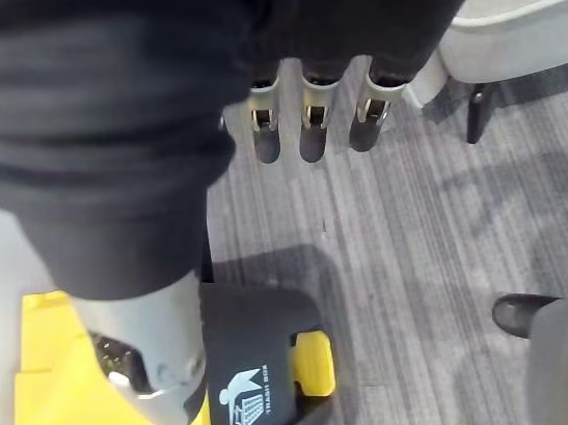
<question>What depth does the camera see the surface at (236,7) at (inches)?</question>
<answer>2 inches.</answer>
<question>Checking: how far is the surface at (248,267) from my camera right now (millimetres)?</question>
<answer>About 780 millimetres.</answer>
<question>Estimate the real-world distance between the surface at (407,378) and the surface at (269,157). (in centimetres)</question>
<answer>Straight line: 55 centimetres.</answer>
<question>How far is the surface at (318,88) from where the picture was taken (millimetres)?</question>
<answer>I'd estimate 130 millimetres.</answer>
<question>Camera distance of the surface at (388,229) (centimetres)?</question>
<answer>The depth is 63 centimetres.</answer>
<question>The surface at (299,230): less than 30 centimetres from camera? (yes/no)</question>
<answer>no</answer>
